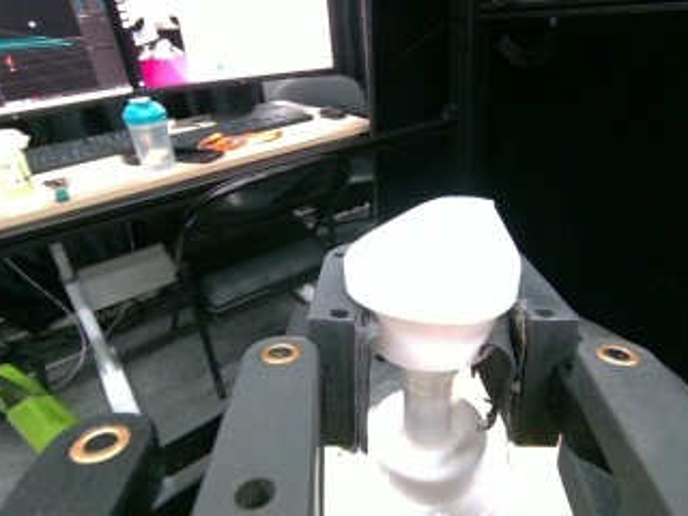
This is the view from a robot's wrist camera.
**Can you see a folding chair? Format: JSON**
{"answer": true}

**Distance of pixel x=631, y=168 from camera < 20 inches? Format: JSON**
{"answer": false}

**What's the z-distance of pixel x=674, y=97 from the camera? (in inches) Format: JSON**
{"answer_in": 36.6}

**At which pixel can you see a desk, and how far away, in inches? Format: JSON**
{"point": [142, 175], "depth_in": 43.5}

